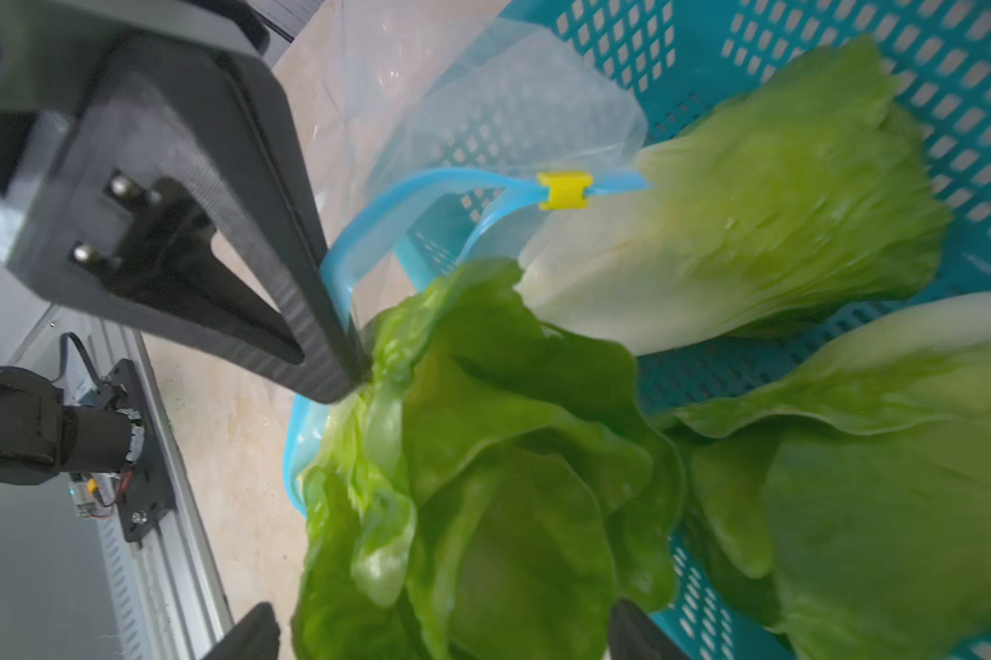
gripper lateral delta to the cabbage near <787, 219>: 13.1 cm to the right
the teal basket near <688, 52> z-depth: 25.1 cm
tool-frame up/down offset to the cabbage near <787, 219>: 7.0 cm up
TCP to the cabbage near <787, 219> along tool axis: 10.4 cm
